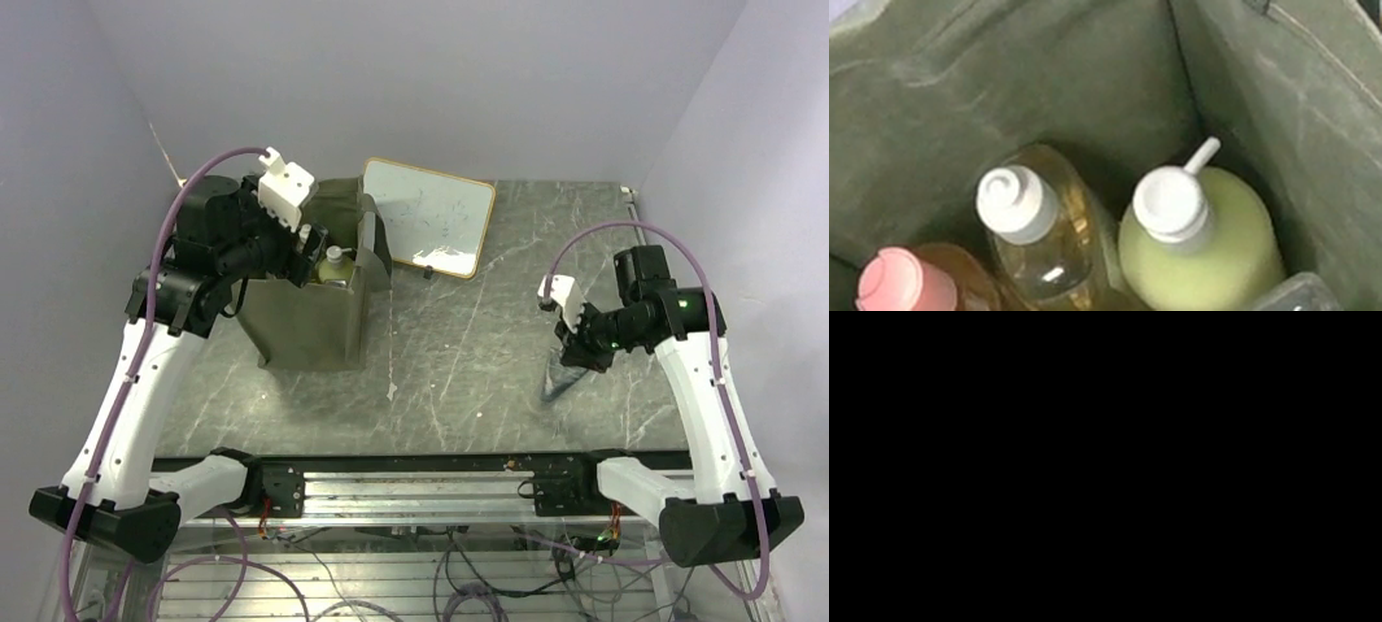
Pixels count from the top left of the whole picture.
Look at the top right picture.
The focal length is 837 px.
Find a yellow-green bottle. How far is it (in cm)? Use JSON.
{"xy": [1187, 233], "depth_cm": 36.1}
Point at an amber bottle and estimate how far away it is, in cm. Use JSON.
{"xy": [1028, 218], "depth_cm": 35.5}
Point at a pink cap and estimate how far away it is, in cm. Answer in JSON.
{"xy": [906, 294], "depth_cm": 33.3}
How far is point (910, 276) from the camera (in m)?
0.334
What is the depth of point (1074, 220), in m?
0.386
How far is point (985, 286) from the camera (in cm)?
37.1
